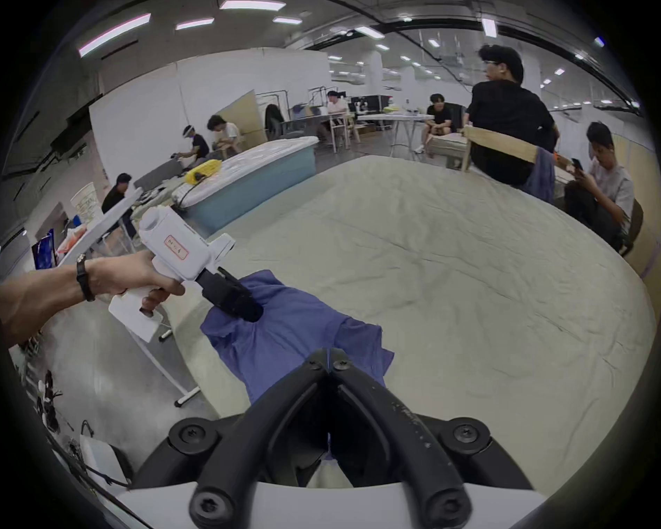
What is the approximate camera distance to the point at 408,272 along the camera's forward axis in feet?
1.16

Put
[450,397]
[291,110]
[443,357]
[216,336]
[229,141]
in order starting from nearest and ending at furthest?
1. [450,397]
2. [443,357]
3. [216,336]
4. [229,141]
5. [291,110]

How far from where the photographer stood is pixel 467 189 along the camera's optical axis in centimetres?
58.2

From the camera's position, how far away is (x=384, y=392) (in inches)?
2.59

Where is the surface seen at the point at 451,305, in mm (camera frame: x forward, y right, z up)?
(285, 202, -68)

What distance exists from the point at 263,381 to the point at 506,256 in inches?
20.90

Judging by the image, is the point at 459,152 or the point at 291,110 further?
the point at 291,110

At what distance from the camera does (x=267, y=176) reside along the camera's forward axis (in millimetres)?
639

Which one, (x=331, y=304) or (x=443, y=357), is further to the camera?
(x=331, y=304)

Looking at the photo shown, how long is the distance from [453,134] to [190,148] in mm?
4603

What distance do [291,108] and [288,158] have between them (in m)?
4.07

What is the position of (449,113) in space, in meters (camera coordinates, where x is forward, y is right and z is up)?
(2.110, 1.847, 2.356)

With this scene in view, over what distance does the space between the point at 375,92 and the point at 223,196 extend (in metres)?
7.51

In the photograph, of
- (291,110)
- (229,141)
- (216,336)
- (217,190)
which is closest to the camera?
(216,336)

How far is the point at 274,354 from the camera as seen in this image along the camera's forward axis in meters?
0.26

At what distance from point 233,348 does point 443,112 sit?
11.989ft

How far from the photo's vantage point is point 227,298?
0.26 m

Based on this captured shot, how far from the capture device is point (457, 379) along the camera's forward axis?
0.20 metres

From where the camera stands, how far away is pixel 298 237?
48.4 centimetres

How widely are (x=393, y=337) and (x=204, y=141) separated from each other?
13.929ft

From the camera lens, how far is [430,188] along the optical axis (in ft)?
1.98

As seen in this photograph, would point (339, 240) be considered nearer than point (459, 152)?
Yes

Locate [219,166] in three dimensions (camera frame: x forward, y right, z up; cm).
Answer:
(68.6, -46.7, 41.3)
